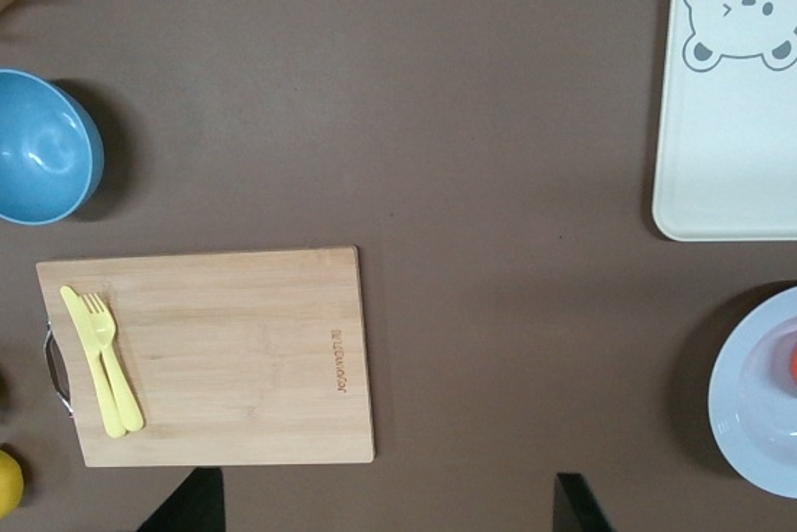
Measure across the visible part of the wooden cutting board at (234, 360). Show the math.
True span ≈ 32.3 cm
Opposite edges: (67, 368), (364, 354)
Apparent span = sqrt((364 - 67)^2 + (368 - 354)^2) = 297 px
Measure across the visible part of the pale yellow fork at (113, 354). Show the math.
True span ≈ 15.4 cm
Opposite edges: (93, 294), (138, 430)
Apparent span = sqrt((138 - 93)^2 + (430 - 294)^2) = 143 px
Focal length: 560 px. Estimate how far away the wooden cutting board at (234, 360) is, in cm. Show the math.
Depth = focal length * true span / apparent span = 560 * 32.3 / 297 = 60.9 cm
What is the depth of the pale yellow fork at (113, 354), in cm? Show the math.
Depth = focal length * true span / apparent span = 560 * 15.4 / 143 = 60.3 cm
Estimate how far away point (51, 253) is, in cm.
57.7
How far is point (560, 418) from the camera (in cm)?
60.5
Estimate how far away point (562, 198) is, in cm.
54.3
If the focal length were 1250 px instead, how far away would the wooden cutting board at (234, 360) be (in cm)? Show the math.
Depth = focal length * true span / apparent span = 1250 * 32.3 / 297 = 135.9 cm
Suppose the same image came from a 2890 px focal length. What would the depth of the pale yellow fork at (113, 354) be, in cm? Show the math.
Depth = focal length * true span / apparent span = 2890 * 15.4 / 143 = 311.2 cm
